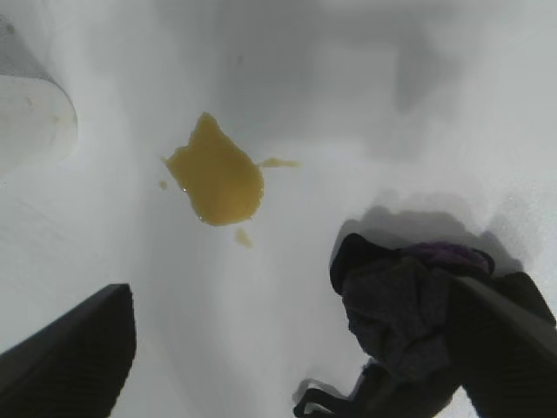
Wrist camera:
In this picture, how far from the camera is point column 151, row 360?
27.9 cm
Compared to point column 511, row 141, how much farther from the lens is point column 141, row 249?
7.1 cm
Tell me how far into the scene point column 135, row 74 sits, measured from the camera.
24.1 cm
